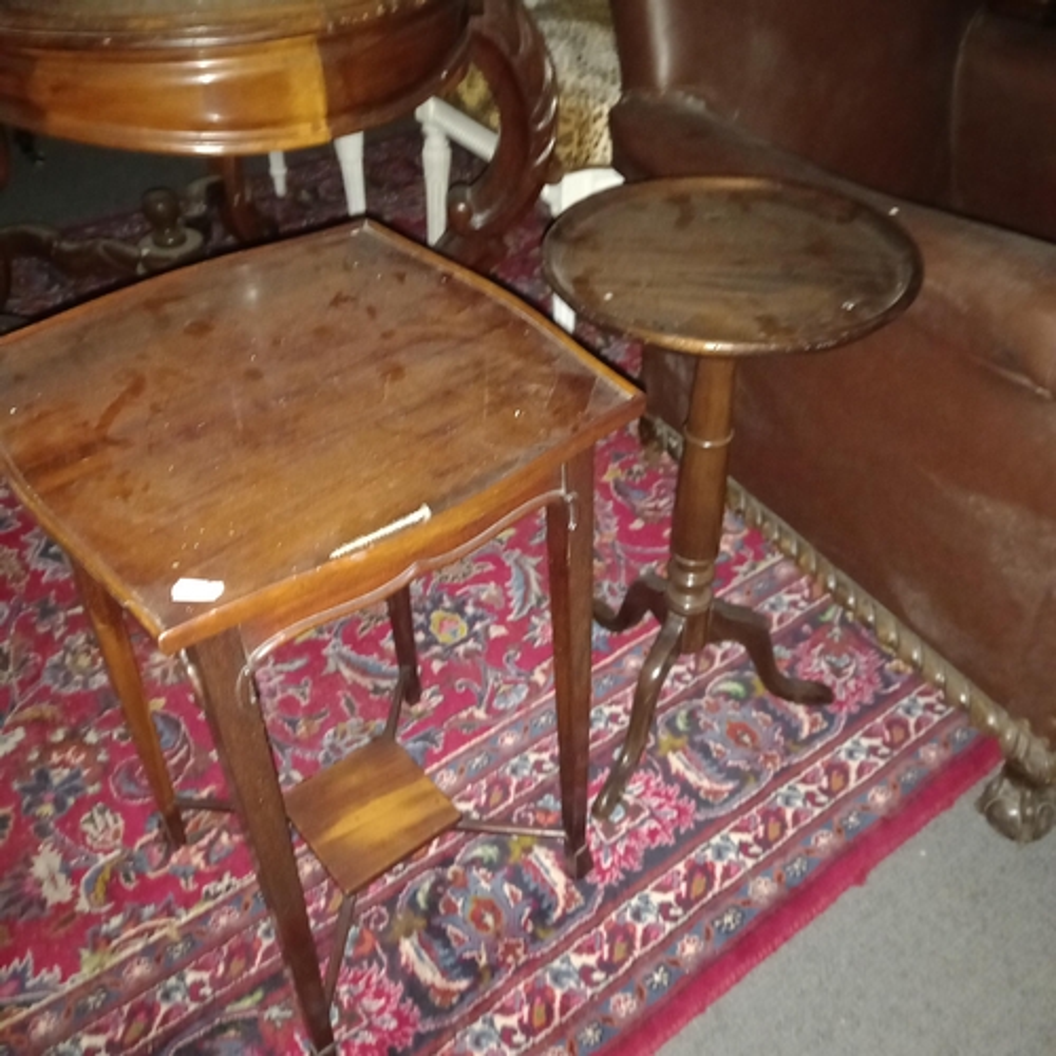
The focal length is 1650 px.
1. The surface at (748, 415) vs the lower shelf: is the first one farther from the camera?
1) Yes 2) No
1
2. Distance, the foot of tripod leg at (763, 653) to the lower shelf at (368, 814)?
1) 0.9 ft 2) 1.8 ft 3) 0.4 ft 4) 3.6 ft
2
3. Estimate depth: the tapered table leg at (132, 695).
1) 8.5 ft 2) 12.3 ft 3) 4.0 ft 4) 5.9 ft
4
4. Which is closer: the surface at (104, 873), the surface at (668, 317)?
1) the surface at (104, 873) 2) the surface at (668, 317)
2
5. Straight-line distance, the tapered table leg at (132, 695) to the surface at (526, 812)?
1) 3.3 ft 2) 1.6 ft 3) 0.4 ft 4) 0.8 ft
2
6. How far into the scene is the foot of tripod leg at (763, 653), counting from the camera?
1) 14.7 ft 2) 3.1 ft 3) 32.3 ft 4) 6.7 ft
4
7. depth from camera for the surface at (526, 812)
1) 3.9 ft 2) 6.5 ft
2
